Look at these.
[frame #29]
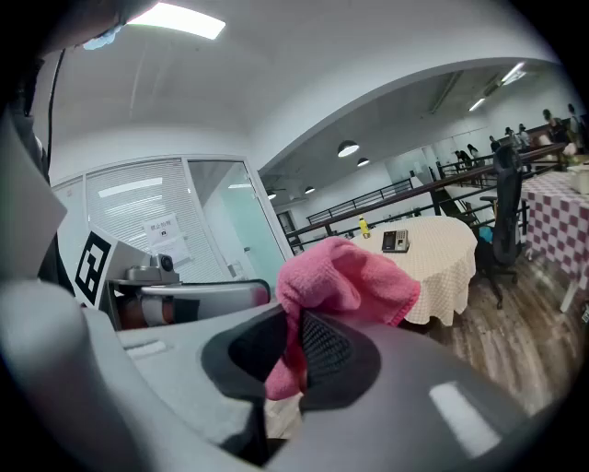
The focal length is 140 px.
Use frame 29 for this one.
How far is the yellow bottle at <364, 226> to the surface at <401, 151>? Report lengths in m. 6.09 metres.
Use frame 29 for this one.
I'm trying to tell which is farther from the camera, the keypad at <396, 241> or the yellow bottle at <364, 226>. The yellow bottle.
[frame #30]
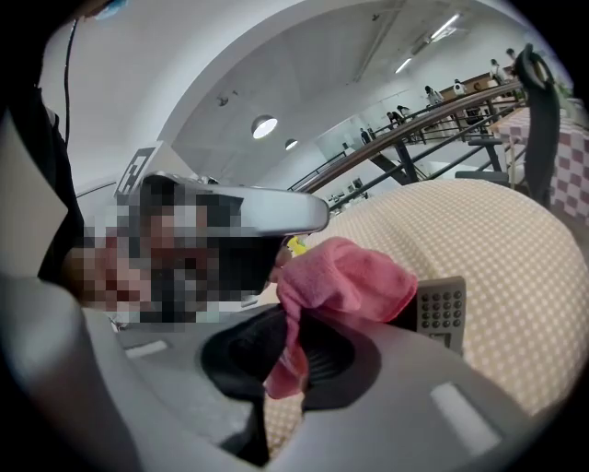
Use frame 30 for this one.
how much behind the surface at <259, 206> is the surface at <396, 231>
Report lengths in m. 0.26 metres.
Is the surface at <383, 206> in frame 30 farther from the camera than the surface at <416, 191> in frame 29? No.
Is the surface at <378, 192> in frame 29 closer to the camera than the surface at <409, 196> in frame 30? No.
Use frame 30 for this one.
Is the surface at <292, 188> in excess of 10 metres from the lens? No.
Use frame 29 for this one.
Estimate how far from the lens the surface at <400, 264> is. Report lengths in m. 0.61 metres.
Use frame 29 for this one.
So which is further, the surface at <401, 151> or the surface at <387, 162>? The surface at <387, 162>.
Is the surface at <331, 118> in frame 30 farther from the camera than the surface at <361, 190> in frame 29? No.
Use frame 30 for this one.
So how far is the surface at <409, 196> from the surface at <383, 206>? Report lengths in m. 0.11 metres.
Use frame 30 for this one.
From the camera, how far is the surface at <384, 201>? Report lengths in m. 0.52 metres.
